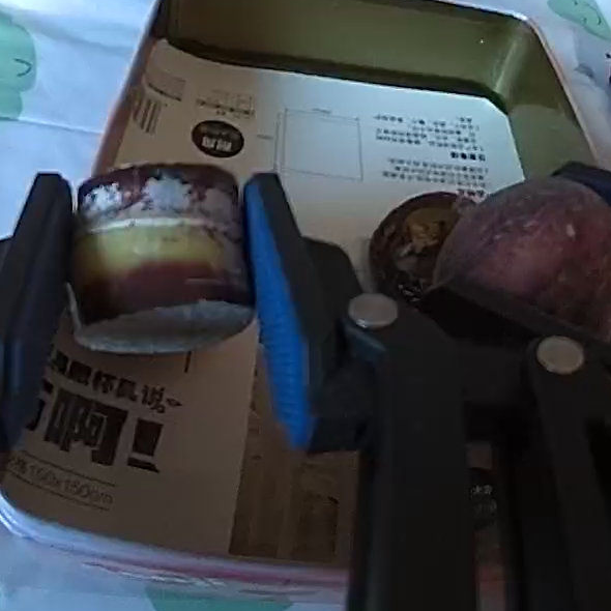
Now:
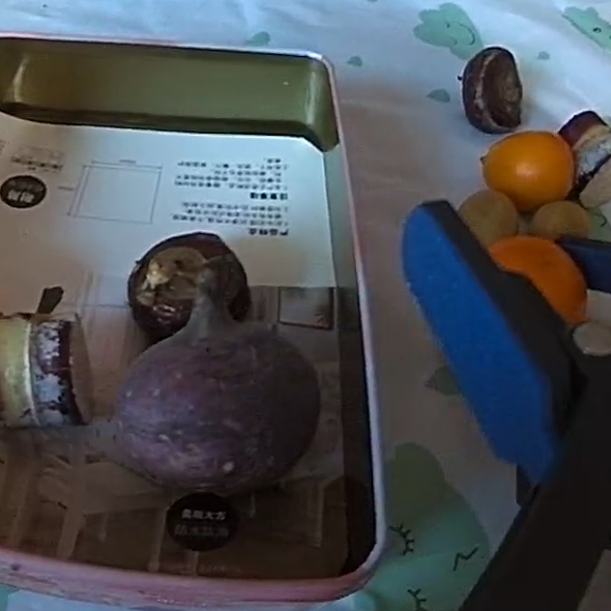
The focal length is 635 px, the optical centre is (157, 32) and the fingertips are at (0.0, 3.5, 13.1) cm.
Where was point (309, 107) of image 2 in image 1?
[502, 68]
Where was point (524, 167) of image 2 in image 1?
out of view
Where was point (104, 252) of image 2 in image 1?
[320, 210]
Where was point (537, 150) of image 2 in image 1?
out of view
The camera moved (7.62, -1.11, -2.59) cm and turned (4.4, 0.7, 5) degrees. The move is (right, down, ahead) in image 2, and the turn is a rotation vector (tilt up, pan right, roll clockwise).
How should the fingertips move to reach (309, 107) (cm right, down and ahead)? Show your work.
In image 1: (502, 68)
Lens distortion: too large to triangulate
Estimated depth ≈ 26.4 cm
Right of the camera ≈ 6.5 cm
Down from the camera ≈ 3.2 cm
From the fingertips = (right, down, depth) - fingertips = (6.5, 3.2, 26.4) - (0.0, 3.5, 13.1) = (6.5, -0.3, 13.3) cm
Between the fingers? no
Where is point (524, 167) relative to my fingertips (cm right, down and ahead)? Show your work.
In image 1: out of view, so can't triangulate
Estimated depth ≈ 21.9 cm
Right of the camera ≈ 14.7 cm
Down from the camera ≈ 5.4 cm
From the fingertips = (right, down, depth) - fingertips = (14.7, 5.4, 21.9) - (0.0, 3.5, 13.1) = (14.7, 1.9, 8.8) cm
Between the fingers? no
